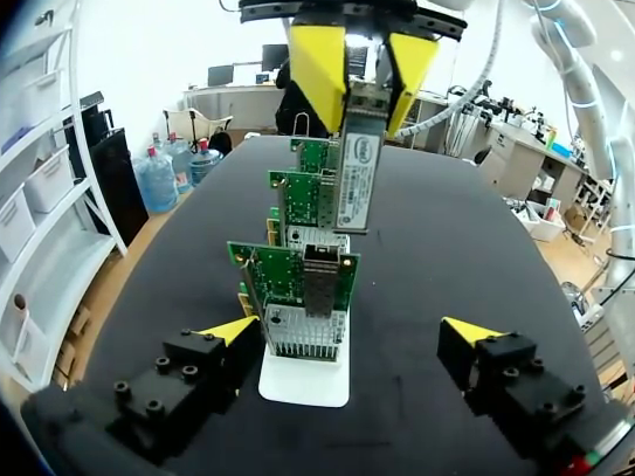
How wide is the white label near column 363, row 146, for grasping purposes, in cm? 1.1 cm.
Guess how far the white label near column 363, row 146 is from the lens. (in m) 0.078 m.
